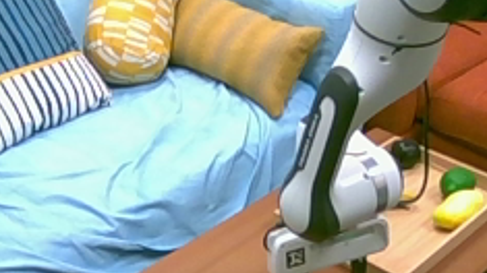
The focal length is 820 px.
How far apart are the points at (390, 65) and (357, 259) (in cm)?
42.5
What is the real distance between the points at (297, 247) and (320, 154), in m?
0.24
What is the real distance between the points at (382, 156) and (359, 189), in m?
0.07
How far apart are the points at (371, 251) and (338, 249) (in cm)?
6.1
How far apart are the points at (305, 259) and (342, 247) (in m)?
0.06
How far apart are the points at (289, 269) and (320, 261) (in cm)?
5.2
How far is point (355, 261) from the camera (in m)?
1.31
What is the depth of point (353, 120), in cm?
99.2
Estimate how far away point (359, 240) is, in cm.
128.8
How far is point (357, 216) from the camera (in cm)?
109.5
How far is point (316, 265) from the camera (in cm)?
128.0
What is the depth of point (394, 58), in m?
0.96
